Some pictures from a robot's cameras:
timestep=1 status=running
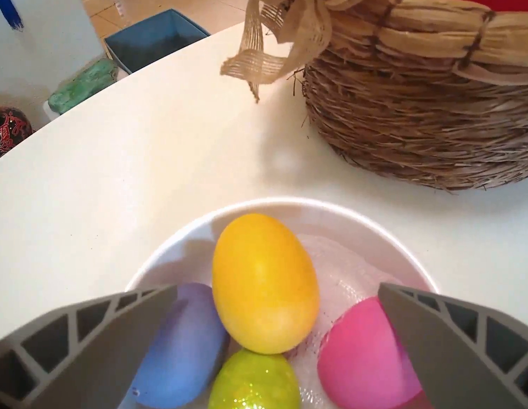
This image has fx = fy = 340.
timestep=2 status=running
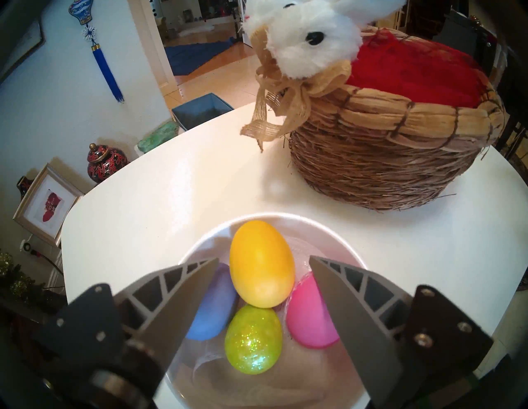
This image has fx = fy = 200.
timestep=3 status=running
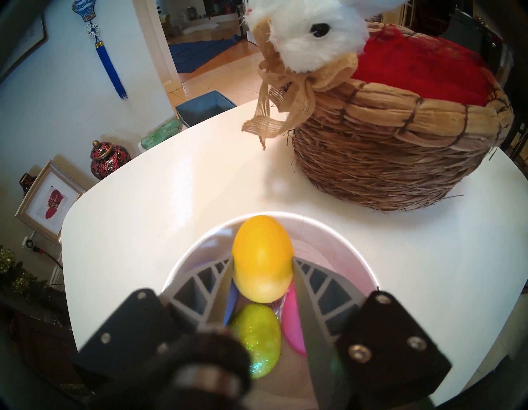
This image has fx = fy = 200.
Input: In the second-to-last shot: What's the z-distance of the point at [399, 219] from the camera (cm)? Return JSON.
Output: {"estimate_cm": 19.4}
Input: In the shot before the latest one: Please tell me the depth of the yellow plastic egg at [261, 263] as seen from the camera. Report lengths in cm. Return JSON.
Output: {"estimate_cm": 11.2}
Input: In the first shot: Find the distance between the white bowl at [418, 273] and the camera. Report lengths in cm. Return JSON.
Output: {"estimate_cm": 13.1}
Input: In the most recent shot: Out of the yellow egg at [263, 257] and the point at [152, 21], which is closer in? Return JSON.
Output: {"estimate": "yellow egg at [263, 257]"}
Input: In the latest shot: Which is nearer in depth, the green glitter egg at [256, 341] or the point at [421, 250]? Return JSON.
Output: {"estimate": "green glitter egg at [256, 341]"}
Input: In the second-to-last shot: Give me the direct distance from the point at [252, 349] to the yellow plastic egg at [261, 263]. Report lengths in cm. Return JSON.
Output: {"estimate_cm": 4.7}
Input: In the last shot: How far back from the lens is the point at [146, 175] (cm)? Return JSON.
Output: {"estimate_cm": 26.0}
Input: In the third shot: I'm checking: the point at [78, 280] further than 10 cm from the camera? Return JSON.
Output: {"estimate": true}
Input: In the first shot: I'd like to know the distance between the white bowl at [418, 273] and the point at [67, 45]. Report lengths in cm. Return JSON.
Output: {"estimate_cm": 143.1}
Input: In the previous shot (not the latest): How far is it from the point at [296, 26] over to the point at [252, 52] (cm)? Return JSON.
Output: {"estimate_cm": 359.0}
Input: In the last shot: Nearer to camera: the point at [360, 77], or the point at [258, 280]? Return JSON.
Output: {"estimate": "point at [258, 280]"}
